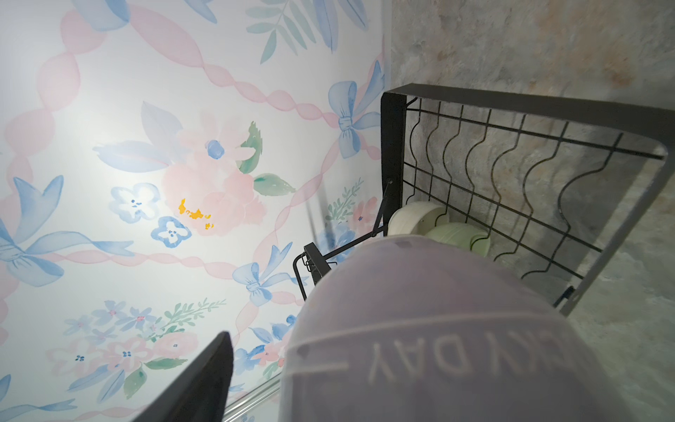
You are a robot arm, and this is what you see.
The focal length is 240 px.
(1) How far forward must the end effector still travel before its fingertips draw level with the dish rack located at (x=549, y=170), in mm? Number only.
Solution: 198
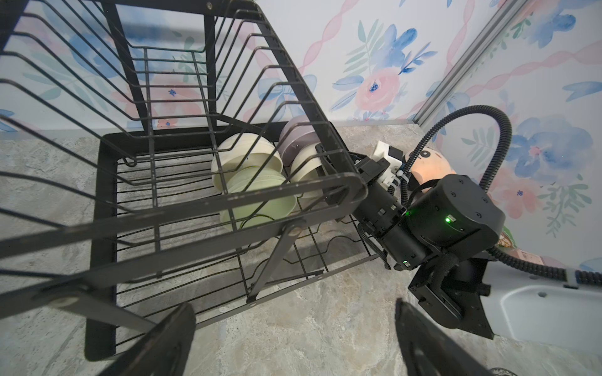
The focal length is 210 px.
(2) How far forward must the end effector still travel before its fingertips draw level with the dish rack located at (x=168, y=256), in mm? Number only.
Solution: 8
